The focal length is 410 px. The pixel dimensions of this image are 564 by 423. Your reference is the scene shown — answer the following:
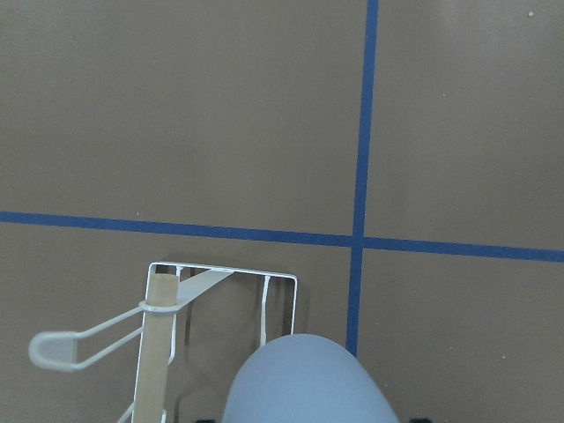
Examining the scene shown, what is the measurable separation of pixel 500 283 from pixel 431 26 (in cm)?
23.3

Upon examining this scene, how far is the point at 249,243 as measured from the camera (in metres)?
0.368

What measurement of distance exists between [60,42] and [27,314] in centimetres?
25.8

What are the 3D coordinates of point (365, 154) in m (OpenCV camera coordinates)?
(0.074, -0.052, 0.364)

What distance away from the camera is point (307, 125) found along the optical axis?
368mm

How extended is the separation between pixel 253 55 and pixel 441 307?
28.1cm

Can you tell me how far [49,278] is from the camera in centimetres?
37.9

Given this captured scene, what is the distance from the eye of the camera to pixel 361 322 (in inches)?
14.11

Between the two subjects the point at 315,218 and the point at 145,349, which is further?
the point at 315,218

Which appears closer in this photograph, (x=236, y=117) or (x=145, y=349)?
(x=145, y=349)

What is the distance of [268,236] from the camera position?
1.202 feet

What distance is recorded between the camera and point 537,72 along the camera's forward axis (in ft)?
1.168

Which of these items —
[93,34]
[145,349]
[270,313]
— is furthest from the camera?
[93,34]

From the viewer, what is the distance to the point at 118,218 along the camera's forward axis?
1.236 ft

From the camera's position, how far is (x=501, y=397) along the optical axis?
348 mm

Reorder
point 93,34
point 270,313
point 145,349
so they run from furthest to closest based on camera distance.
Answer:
1. point 93,34
2. point 270,313
3. point 145,349

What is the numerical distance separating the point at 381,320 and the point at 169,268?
194 mm

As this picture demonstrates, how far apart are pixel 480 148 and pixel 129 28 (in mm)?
338

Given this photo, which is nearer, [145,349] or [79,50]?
[145,349]

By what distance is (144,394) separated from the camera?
7.62 inches

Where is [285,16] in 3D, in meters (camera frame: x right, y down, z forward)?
(0.003, -0.180, 0.373)

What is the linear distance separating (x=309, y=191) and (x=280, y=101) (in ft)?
0.282

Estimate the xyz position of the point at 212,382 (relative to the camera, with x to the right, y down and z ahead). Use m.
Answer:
(-0.062, 0.151, 0.364)
